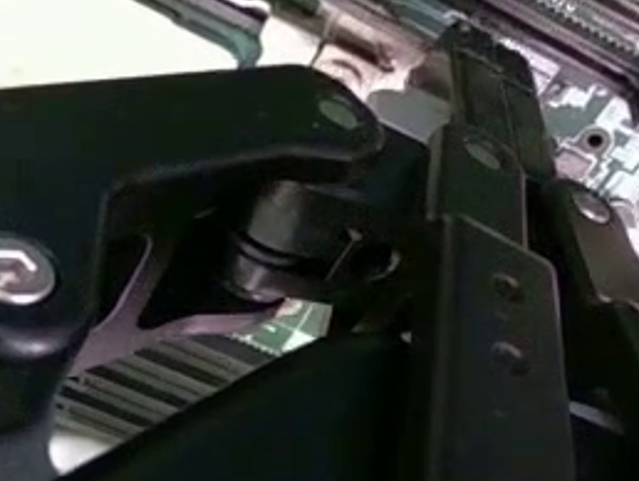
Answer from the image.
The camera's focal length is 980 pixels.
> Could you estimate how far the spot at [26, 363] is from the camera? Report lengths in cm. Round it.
Roughly 7 centimeters.
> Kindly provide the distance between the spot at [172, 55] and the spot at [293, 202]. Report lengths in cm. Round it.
Roughly 6 centimeters in a straight line.
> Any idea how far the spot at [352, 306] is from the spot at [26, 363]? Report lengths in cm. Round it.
4 centimeters
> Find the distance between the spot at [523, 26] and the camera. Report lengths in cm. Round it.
15 centimeters or so.
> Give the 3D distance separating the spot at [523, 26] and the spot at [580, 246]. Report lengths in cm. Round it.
It comes to 5 centimeters.
